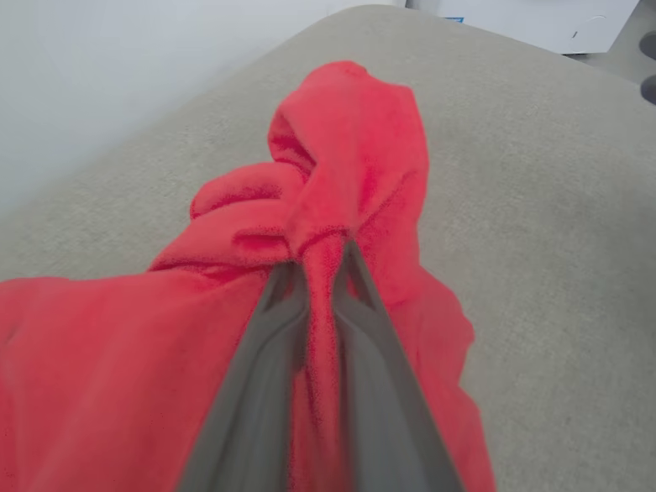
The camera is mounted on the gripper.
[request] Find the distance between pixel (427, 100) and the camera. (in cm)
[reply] 38.9 cm
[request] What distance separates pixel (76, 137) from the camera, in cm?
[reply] 45.3 cm
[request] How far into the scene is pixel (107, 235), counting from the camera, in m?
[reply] 0.268 m
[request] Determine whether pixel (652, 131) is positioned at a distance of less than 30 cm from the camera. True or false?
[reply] False
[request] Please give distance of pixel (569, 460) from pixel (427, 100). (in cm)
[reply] 31.1 cm
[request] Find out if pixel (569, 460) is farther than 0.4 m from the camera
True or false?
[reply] False
